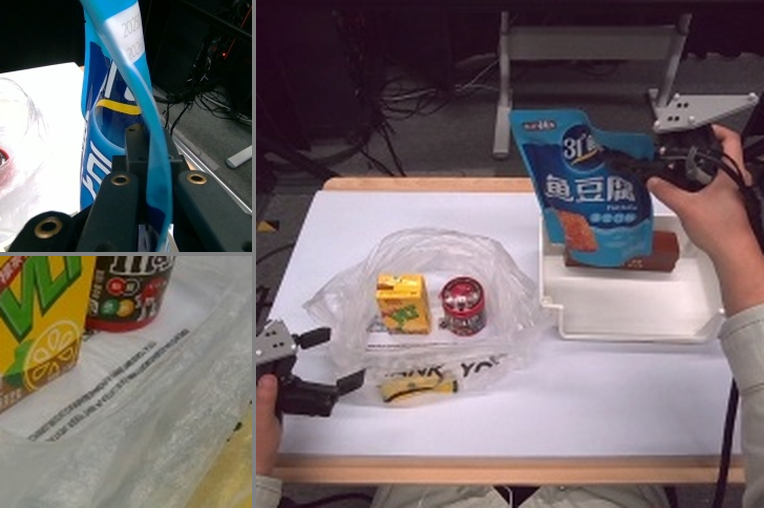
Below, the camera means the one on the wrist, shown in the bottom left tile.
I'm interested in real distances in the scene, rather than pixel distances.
What's the straight distance from the spot at [234, 400] over to the spot at [38, 386]?
Answer: Roughly 9.1 cm.
does the spot at [65, 352] sit further than 14 cm away from the lens
Write 1 for yes and 0 for no.
Answer: 1
Work out how far the spot at [234, 400] is from the camera's viewpoint.
Answer: 16.3 cm.
Next: the spot at [2, 286] or the spot at [44, 334], which is closer to the camera?
Answer: Pretty sure it's the spot at [2, 286].
the depth at the spot at [38, 386]?
Answer: It's about 20.9 cm away.
Let me know the depth of the spot at [140, 361].
Answer: It's 24.1 cm away.
Kindly provide the distance between the spot at [44, 334] and the spot at [65, 352].
Answer: approx 2.4 cm
Estimate depth: the spot at [119, 396].
Answer: Around 21.9 cm.
